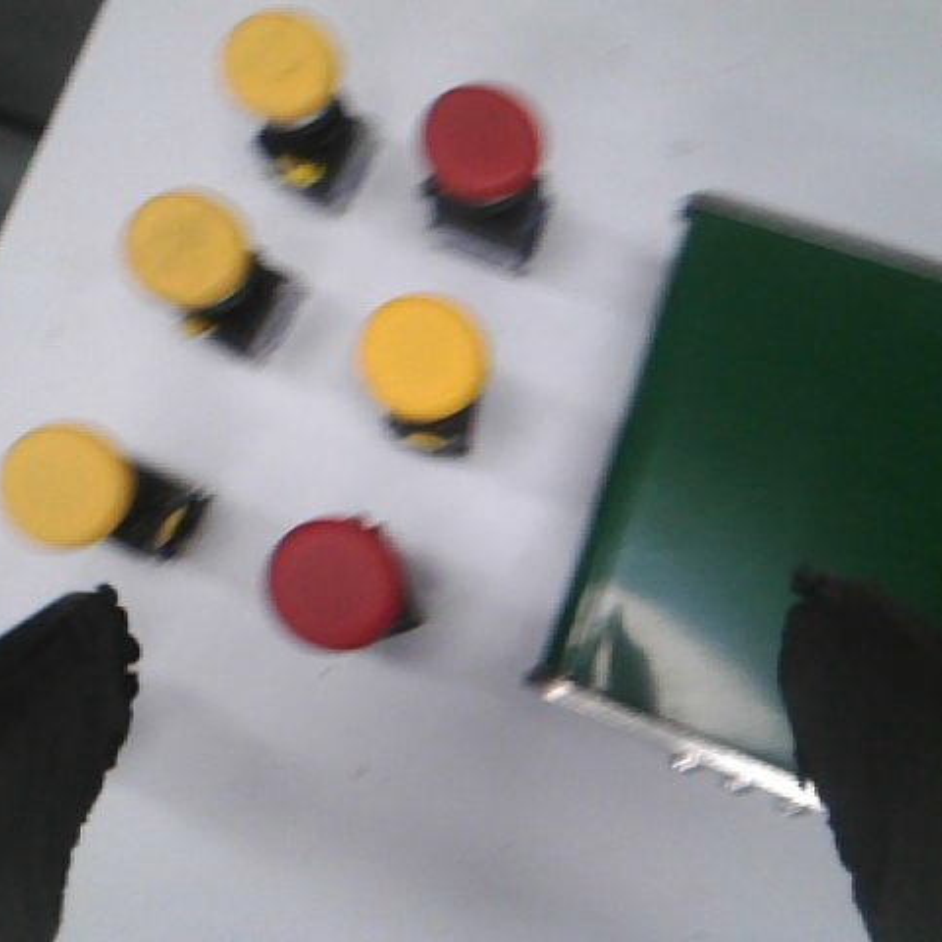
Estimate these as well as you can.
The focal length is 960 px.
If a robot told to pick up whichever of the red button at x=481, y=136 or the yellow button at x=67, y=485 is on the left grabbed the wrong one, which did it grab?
the red button
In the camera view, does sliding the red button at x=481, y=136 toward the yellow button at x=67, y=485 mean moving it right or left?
left
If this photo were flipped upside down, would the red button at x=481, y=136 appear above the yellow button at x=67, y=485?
no
